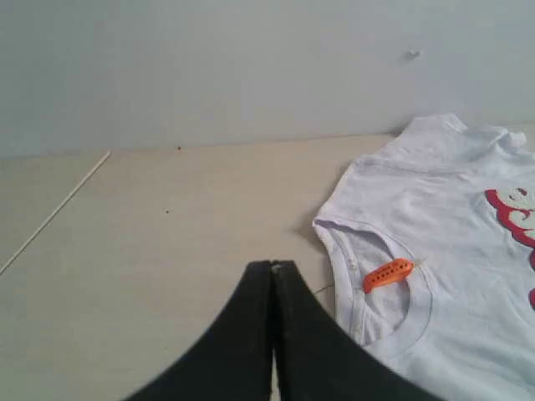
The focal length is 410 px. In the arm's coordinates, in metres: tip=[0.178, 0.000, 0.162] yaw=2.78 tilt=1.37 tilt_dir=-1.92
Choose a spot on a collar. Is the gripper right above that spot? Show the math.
Collar: at (341, 271)
Going straight down, the gripper lands: below the picture
Offset right in the picture ~ 0.059 m
Offset up in the picture ~ 0.215 m
Picture right, in the arm's axes = (cos(yaw), sin(yaw)) = (cos(2.78), sin(2.78)) = (-0.935, 0.354)
Picture up, in the arm's axes = (-sin(yaw), cos(yaw)) = (-0.354, -0.935)
Move = offset right * picture right + offset up * picture up = 0.059 * (-0.935, 0.354) + 0.215 * (-0.354, -0.935) = (-0.131, -0.180) m
Target = tip + move = (0.178, 0.000) + (-0.131, -0.180) = (0.047, -0.180) m
Distance to move = sqrt((-0.131)**2 + (-0.180)**2) = 0.223 m
Lined up (within 0.02 m)? 0.223 >= 0.02, so no
